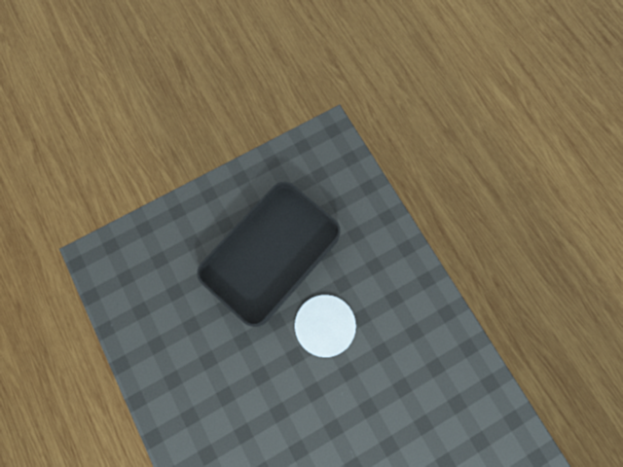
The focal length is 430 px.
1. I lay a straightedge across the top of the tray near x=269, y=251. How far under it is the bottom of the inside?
24 millimeters.
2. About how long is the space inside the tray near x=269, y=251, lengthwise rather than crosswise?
203 millimeters.
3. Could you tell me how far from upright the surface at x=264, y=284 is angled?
90°.
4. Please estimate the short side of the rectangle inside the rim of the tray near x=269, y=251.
127 millimeters.
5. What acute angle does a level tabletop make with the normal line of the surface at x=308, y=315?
90°.
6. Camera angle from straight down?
13°.
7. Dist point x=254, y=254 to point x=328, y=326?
163 millimeters.
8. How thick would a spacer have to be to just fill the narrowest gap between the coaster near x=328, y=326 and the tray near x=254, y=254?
25 millimeters.
